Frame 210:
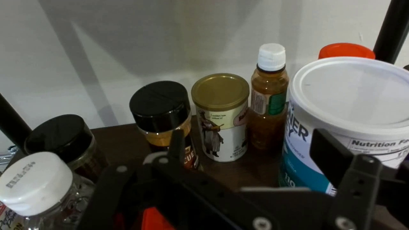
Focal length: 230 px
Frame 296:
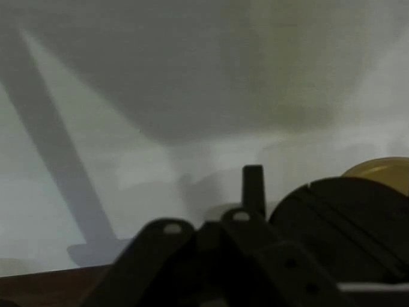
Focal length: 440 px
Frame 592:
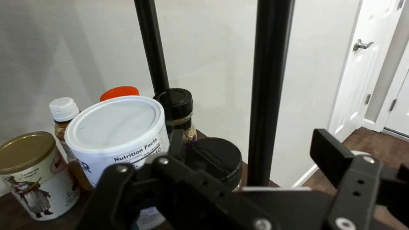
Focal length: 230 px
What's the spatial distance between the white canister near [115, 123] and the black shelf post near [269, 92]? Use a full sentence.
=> The white canister near [115, 123] and the black shelf post near [269, 92] sit about 16.6cm from each other.
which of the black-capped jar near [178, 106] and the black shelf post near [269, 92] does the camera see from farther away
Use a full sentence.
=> Of the black-capped jar near [178, 106] and the black shelf post near [269, 92], the one sitting further away is the black-capped jar.
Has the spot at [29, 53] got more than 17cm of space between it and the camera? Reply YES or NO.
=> YES.
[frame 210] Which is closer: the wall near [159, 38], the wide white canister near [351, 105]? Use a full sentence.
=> Between the wide white canister near [351, 105] and the wall near [159, 38], the nearer to the camera turns out to be the wide white canister.
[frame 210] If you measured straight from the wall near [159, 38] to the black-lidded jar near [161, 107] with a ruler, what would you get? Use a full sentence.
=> Measured point to point, the wall near [159, 38] and the black-lidded jar near [161, 107] are 26.1cm apart.
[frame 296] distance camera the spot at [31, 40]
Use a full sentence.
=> The depth of the spot at [31, 40] is 36.1cm.
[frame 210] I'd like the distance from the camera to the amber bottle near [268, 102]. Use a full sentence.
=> In camera coordinates, the amber bottle near [268, 102] has a depth of 27.8cm.
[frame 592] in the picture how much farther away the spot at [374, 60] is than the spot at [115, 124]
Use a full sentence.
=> Depth-wise, the spot at [374, 60] exceeds the spot at [115, 124] by 148.0cm.
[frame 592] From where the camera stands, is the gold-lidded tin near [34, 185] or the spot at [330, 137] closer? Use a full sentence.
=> From the camera's viewpoint, the closer of the gold-lidded tin near [34, 185] and the spot at [330, 137] is the spot at [330, 137].
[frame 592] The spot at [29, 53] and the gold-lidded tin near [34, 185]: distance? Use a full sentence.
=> Taking depth into account, the spot at [29, 53] and the gold-lidded tin near [34, 185] are 24.5cm apart.
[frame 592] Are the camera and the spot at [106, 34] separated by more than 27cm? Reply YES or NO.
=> YES.
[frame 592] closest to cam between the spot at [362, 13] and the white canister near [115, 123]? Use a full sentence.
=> Of the spot at [362, 13] and the white canister near [115, 123], the one in front from the camera's view is the white canister near [115, 123].
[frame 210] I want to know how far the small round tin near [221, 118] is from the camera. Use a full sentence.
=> The photo places the small round tin near [221, 118] at a depth of 26.9cm.
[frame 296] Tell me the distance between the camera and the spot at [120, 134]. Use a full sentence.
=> Judging by eye, the spot at [120, 134] is 41.2cm from the camera.
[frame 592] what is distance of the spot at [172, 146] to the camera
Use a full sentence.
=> From where the picture was taken, the spot at [172, 146] is about 13.2cm away.
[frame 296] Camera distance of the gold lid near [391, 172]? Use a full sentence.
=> The z-distance from the camera to the gold lid near [391, 172] is 21.8cm.
